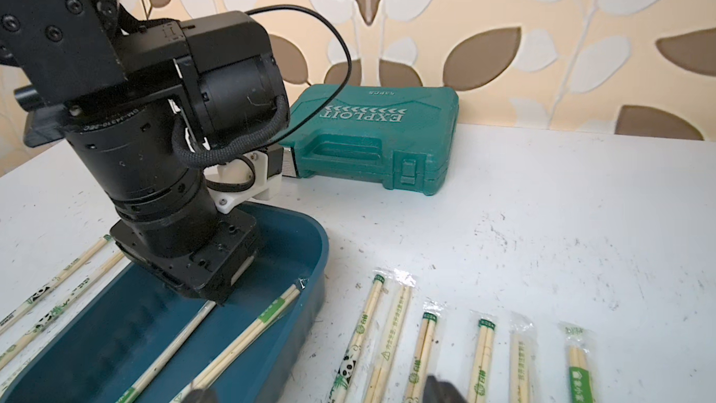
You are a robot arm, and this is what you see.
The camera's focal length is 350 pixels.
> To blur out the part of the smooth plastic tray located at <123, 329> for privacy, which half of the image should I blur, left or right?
left
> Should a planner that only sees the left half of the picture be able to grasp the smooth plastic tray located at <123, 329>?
yes
